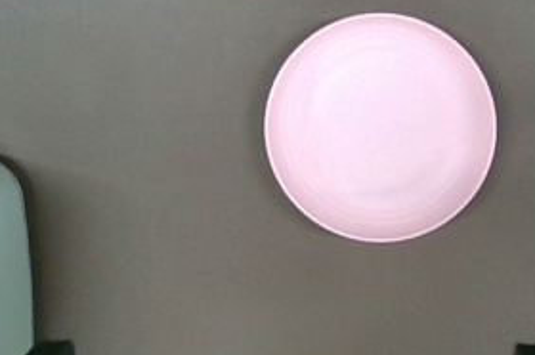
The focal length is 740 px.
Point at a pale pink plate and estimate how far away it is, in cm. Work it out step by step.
Location: (379, 105)
Edges: (266, 127), (495, 127)
Size in pixels = 495 − 266 = 229 px
True size ≈ 19.9 cm
Depth = focal length × true size ÷ size in pixels = 740 × 19.9 ÷ 229 = 64.3 cm
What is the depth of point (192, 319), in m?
0.683
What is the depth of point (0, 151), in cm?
65.9
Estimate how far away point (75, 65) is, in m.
0.650
